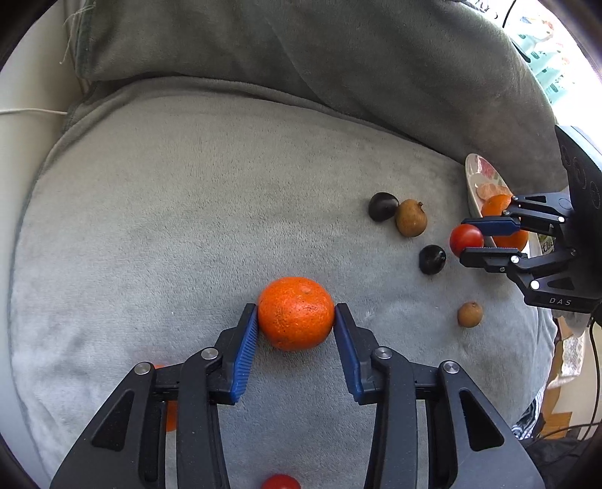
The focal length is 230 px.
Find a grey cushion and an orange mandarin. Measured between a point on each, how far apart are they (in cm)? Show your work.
Grey cushion: pixel (169, 226), depth ≈ 13.0 cm
Orange mandarin: pixel (296, 313), depth ≈ 10.3 cm
Gap across the image ≈ 9.1 cm
Depth gap = 13.0 - 10.3 = 2.7 cm
Total distance = √(gap across the image² + depth gap²) = √(9.1² + 2.7²) = 9.5 cm
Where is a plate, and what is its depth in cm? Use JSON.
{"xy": [475, 177], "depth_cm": 23.6}
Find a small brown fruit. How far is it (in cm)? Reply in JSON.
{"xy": [469, 314], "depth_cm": 15.4}
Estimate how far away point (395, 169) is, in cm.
20.3
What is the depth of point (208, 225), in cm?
13.8
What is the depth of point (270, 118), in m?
0.18
